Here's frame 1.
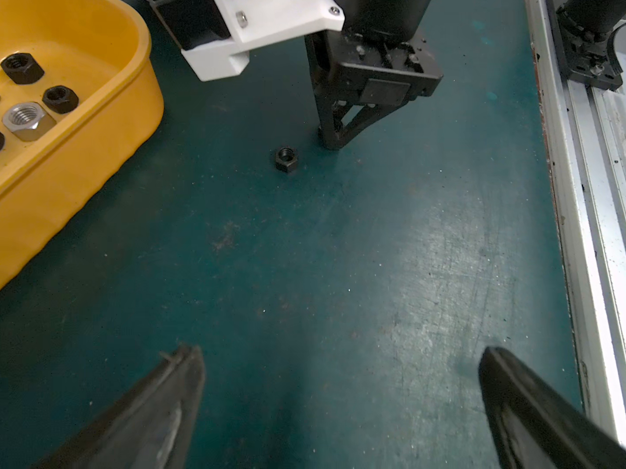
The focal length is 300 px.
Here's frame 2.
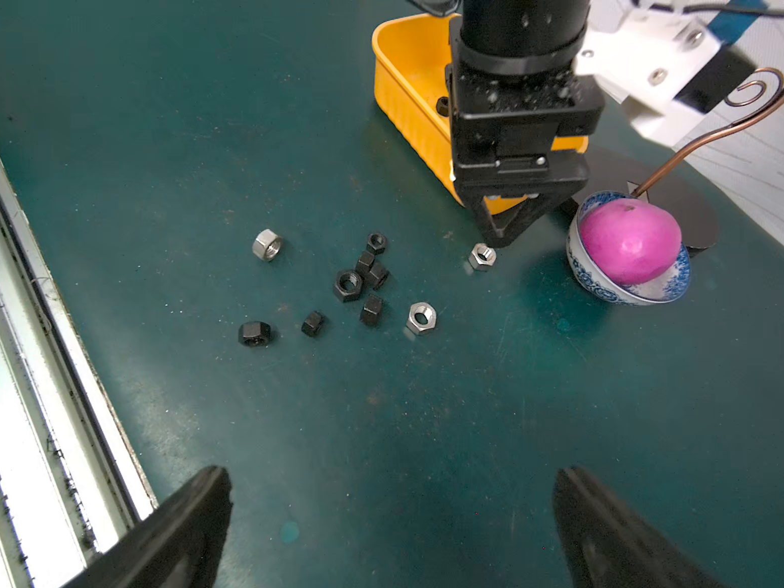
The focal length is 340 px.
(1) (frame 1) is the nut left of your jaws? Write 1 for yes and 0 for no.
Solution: 1
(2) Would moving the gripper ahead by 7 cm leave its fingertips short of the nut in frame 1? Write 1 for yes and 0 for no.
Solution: 1
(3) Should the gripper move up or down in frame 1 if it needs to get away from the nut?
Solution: Down
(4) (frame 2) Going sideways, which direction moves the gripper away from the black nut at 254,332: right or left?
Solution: Right
